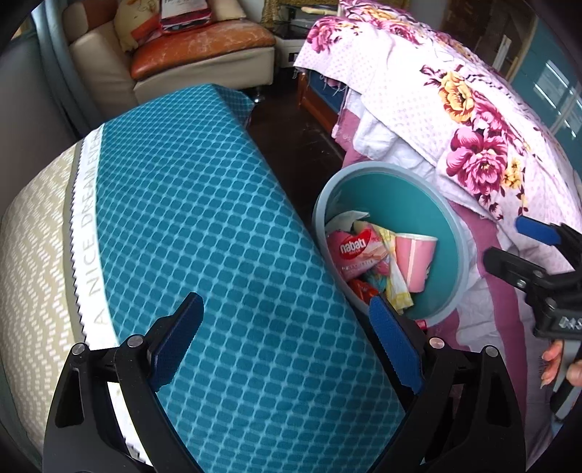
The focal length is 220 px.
Q: whats closer to the camera point (442, 266) or point (119, 140)
A: Point (119, 140)
Q: camera to point (147, 350) distance pls
Roughly is fine.
A: 6 centimeters
Q: Work out how far point (194, 418) is from the camera's viewpoint. Roughly is fine.
A: 11 centimeters
Q: how much further is point (232, 251) than point (190, 326) from the cam
Roughly is fine.
A: 8 centimeters
Q: please estimate depth for point (391, 147)
Roughly is fine.
A: 40 centimeters
